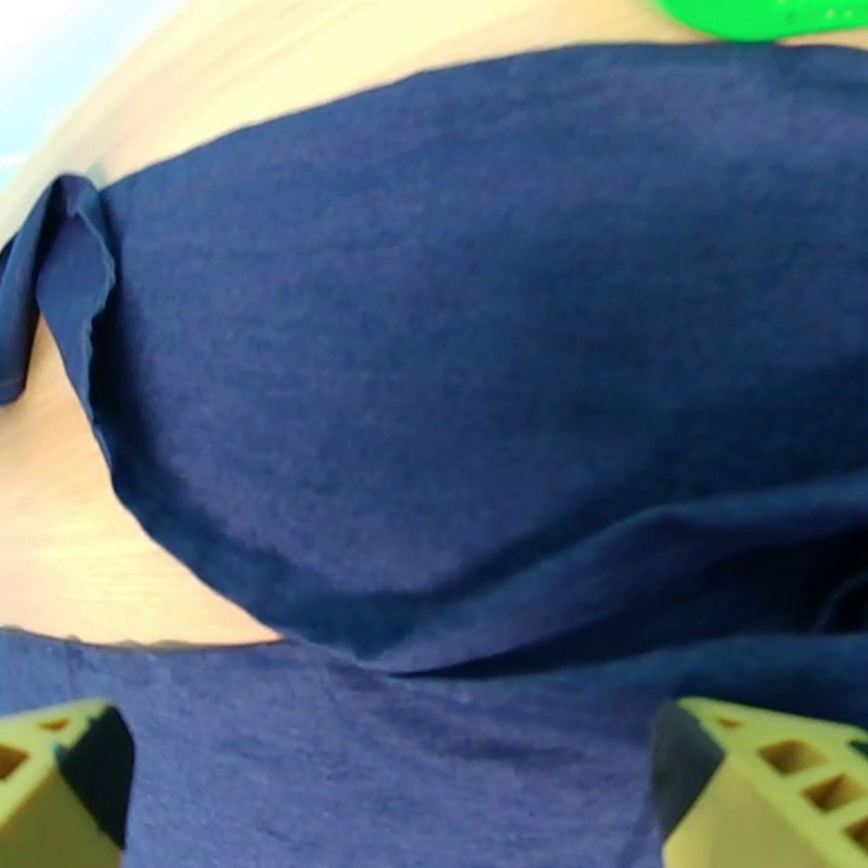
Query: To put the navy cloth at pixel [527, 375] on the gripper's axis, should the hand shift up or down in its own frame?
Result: up
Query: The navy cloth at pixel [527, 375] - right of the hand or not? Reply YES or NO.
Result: YES
